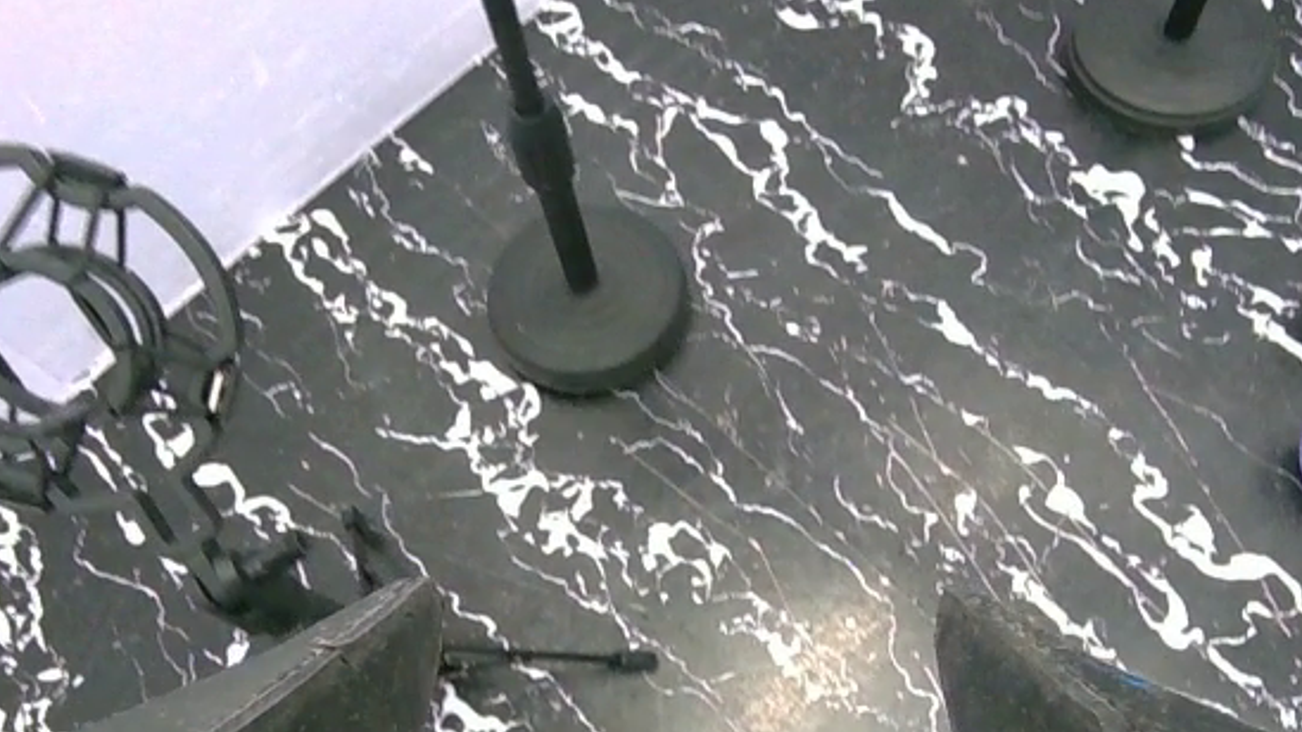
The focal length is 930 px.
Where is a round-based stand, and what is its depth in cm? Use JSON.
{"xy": [1198, 81], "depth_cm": 51.0}
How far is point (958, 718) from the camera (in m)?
0.139
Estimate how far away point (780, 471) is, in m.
0.479
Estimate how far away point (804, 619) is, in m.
0.452
